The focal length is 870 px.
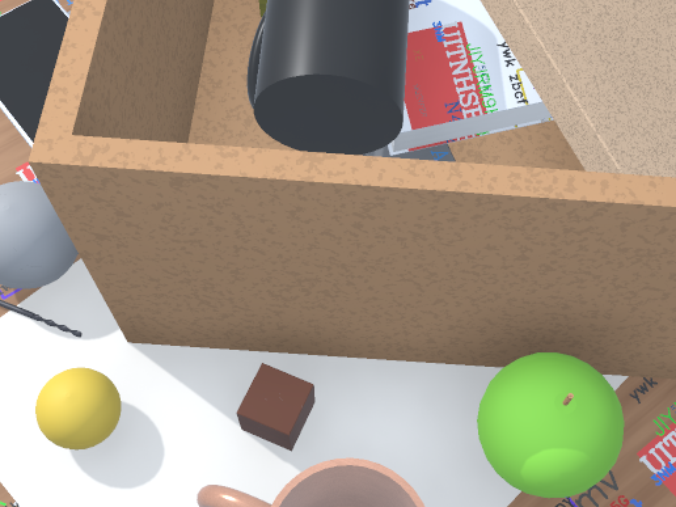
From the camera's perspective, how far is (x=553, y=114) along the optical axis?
0.413 m

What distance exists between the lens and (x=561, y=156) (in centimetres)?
52.3

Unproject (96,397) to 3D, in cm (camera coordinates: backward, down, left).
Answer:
(-41.6, 6.9, 11.4)

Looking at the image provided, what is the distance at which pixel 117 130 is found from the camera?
14.97 inches

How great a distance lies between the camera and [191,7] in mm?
513

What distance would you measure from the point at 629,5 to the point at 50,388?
0.332 m

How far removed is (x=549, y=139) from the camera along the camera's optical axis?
529 mm

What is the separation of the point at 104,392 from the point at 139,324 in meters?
0.041

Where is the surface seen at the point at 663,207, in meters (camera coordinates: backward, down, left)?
(-0.312, -0.017, -0.119)

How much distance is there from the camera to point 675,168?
1.315 ft

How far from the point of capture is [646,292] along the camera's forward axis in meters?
0.372

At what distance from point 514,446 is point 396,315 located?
81 mm

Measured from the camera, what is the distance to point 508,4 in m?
0.402

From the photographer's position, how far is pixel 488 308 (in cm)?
39.8

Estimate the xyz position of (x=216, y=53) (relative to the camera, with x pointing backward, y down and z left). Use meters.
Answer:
(-0.559, -0.127, 0.077)
